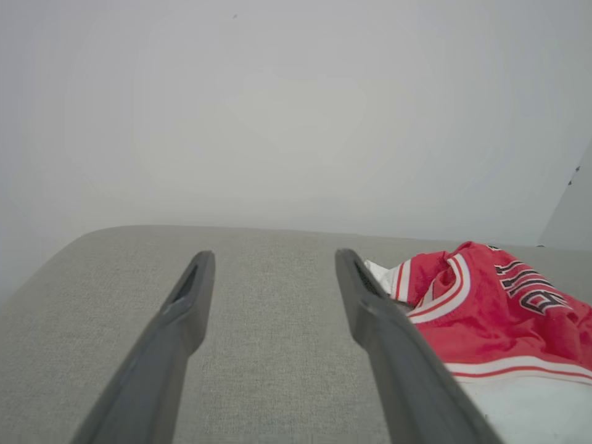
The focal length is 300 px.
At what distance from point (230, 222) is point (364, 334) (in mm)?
594

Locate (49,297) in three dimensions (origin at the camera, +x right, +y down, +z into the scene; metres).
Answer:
(-0.301, 0.093, 0.346)

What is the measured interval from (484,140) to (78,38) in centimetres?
81.2

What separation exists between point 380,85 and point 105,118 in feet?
1.687

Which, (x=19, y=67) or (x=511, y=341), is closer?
(x=511, y=341)

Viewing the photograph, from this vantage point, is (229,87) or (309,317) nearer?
(309,317)

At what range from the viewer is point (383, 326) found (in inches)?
2.83

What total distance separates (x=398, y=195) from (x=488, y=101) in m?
0.266

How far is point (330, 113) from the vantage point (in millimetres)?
588

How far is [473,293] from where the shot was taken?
29.2cm

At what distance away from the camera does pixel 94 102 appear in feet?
1.633

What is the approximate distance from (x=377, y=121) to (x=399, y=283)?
37.9cm

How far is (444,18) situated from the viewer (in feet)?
1.802

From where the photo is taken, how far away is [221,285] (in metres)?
0.361

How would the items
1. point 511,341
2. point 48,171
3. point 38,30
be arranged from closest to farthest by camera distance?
point 511,341 < point 38,30 < point 48,171

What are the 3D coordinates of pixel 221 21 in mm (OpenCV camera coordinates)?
(-123, -334, 482)

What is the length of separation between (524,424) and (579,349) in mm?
90

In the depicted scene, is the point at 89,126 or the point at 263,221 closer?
the point at 89,126

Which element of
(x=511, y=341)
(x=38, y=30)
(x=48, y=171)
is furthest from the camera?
(x=48, y=171)

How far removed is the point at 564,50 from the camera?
24.35 inches

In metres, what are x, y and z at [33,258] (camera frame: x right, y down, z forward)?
(-0.568, 0.081, 0.610)

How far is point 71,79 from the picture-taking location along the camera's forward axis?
474mm

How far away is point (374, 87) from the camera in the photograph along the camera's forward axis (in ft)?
1.906
